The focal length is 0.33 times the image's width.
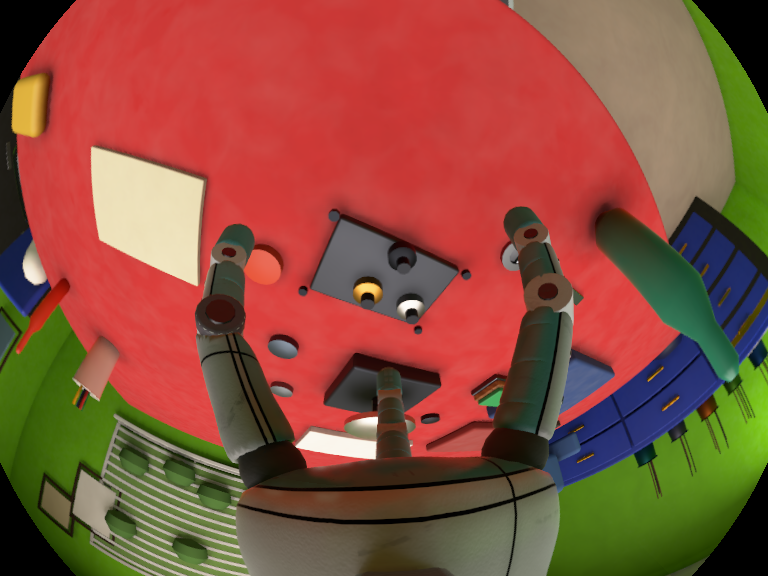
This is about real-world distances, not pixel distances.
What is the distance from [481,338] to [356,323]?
0.584ft

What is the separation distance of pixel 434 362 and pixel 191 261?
14.13 inches

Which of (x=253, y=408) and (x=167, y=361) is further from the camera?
(x=167, y=361)

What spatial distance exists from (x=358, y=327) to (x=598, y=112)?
0.370 m

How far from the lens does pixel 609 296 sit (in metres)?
0.301

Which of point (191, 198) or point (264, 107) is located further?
point (191, 198)

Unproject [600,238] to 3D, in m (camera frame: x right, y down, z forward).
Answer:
(0.236, -0.054, 0.203)

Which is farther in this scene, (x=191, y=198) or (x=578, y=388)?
(x=578, y=388)

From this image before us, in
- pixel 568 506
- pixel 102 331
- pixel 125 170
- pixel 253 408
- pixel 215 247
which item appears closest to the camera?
pixel 253 408

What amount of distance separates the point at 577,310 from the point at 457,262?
242 millimetres

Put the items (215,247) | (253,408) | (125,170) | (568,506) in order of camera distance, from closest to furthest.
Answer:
(253,408)
(215,247)
(125,170)
(568,506)

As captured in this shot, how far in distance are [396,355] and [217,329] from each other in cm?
31.9

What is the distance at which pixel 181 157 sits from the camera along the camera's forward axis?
0.164 metres

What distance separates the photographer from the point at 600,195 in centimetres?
19.8

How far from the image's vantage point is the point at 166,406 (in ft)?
1.941

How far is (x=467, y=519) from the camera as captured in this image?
0.022 metres

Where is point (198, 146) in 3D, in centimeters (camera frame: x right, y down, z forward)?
(-16.8, -12.8, 16.1)

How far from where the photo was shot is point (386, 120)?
167mm

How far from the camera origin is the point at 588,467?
43.53 inches

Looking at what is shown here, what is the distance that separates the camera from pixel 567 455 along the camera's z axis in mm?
1110

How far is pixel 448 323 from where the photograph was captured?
12.43 inches

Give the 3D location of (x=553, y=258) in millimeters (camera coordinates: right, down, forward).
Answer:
(54, -9, 68)

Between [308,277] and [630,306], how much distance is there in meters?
0.558
